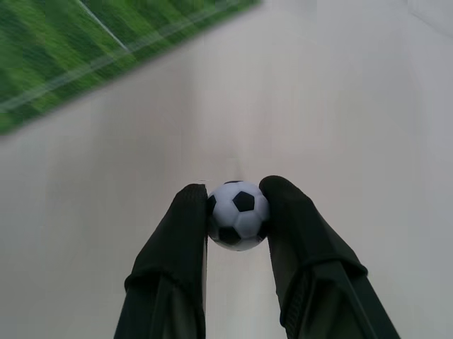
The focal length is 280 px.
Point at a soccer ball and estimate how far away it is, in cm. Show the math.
Location: (238, 206)
Endpoints: (238, 181), (238, 250)
Size in pixels = 250 - 181 = 69 px
Real size: about 2.1 cm
Depth = focal length * real size / size in pixels = 280 * 2.1 / 69 = 8.5 cm
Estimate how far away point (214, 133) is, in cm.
16.7
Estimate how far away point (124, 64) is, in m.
0.18
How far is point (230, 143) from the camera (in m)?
0.17
